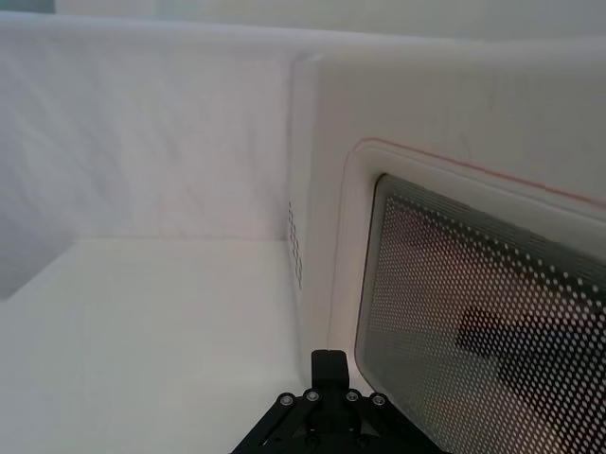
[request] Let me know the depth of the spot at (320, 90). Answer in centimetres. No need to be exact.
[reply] about 22 cm
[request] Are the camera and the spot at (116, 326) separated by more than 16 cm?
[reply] yes
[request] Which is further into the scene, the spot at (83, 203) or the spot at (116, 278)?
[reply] the spot at (83, 203)
